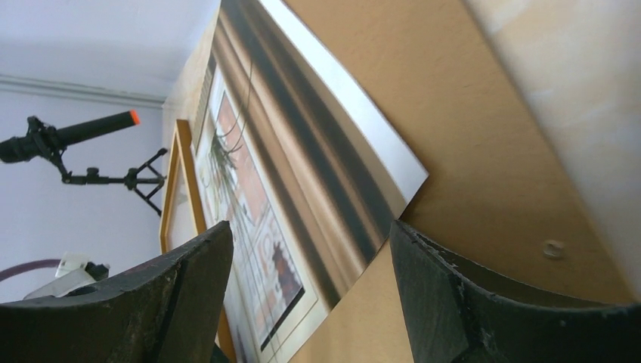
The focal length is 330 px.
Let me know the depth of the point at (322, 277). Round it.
It's about 21 centimeters away.
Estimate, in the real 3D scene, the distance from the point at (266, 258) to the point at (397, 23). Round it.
20 centimeters
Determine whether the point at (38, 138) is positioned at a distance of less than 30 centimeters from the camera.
no
